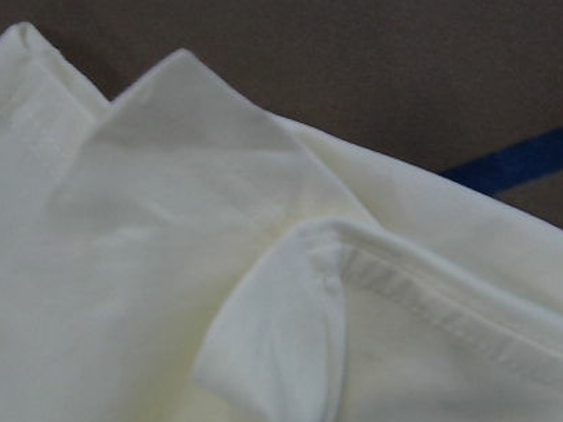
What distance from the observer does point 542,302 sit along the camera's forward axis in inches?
5.89

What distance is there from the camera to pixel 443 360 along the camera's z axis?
0.495ft

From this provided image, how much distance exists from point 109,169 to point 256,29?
5.1 cm

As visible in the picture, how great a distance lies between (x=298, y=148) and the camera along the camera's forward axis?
151mm

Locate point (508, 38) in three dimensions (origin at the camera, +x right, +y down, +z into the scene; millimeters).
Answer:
(55, -42, 155)

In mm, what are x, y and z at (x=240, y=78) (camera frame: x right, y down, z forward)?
(-11, -34, 165)

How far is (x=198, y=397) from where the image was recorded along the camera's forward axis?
157 mm

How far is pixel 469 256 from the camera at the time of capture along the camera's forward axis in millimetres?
153

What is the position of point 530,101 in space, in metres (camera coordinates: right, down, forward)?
(0.060, -0.026, 0.155)

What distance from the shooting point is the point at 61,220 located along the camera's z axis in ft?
0.512

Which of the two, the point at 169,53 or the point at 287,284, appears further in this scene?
the point at 169,53

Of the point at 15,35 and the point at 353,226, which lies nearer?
the point at 353,226

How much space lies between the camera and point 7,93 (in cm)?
17.2

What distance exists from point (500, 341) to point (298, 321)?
0.156 ft

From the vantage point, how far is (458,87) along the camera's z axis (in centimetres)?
15.7

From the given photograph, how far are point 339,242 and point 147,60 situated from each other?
71 mm

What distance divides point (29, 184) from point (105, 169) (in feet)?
0.104

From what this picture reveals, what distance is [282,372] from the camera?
5.45 inches

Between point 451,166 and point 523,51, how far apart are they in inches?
1.26

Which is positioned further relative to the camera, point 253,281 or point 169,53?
point 169,53

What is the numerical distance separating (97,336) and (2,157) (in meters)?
0.058
